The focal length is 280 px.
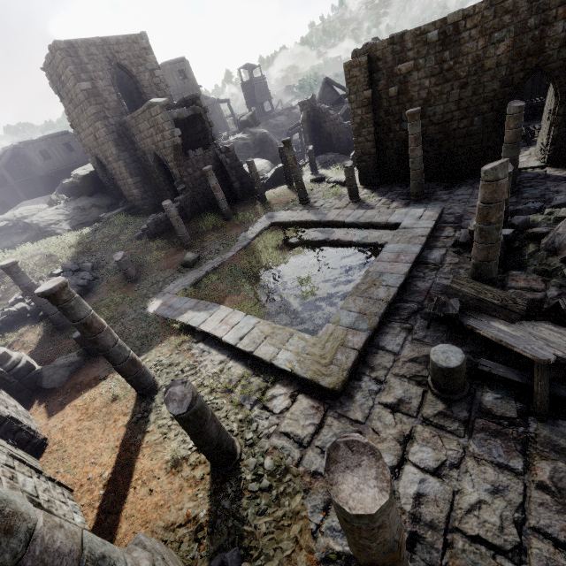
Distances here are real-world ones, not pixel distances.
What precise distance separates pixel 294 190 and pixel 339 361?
56.2ft

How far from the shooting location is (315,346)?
7379mm

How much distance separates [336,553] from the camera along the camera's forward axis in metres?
4.28

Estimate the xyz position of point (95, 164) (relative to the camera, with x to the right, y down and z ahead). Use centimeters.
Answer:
(-1504, -956, 2275)

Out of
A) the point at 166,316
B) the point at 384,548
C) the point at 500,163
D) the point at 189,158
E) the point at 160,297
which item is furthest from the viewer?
the point at 189,158

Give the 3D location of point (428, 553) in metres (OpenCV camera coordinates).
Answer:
(2.06, 3.82, 4.00)

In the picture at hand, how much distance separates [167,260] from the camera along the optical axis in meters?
15.1

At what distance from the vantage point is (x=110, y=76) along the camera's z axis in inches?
726

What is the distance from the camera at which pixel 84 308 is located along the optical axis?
6477 mm

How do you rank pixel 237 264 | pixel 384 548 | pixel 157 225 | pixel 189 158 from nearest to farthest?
pixel 384 548 < pixel 237 264 < pixel 157 225 < pixel 189 158

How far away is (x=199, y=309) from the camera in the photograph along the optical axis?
1059 cm

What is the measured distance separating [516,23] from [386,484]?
16.8 metres

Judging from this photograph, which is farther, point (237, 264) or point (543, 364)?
point (237, 264)

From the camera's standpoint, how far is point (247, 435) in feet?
20.3

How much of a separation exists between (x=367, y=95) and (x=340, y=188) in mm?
5397

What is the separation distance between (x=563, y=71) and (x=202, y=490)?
18.3 metres

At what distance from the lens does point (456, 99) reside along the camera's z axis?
13227 mm

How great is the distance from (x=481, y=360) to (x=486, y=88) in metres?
13.1

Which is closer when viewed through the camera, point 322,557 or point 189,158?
point 322,557

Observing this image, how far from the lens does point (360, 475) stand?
2.11m

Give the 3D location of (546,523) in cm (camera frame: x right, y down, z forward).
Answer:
(363, 332, 389)

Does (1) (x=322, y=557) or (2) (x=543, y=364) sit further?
(2) (x=543, y=364)

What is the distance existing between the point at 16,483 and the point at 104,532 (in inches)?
71.9
